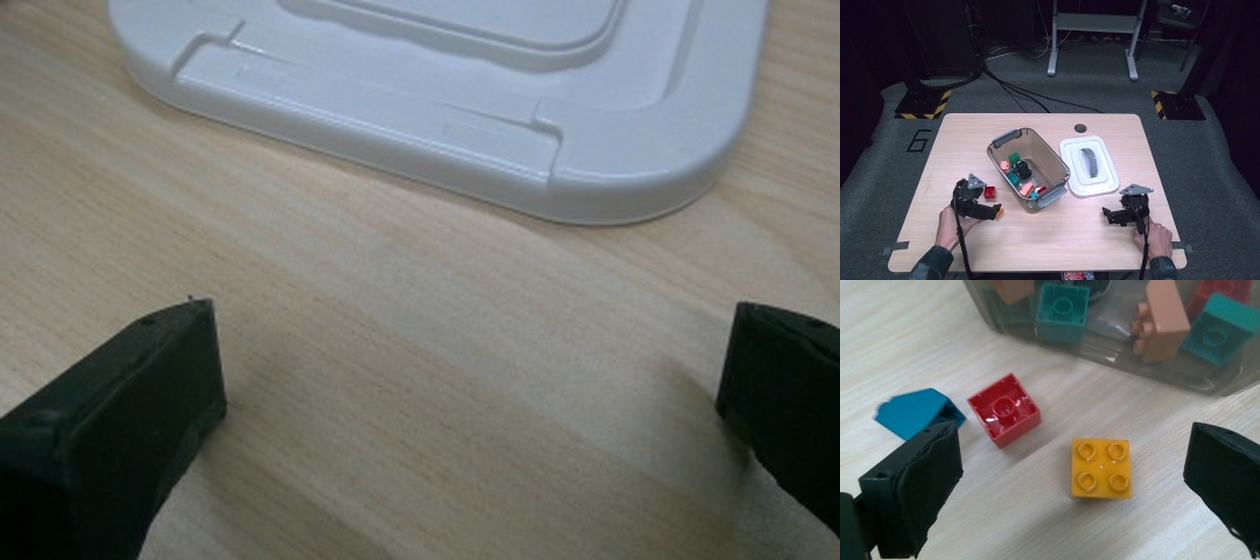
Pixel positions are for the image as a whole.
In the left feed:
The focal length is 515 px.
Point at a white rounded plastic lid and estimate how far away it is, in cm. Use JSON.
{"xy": [456, 81], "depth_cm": 12.6}
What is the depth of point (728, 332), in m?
0.103
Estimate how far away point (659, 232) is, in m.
0.114
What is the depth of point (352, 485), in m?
0.090
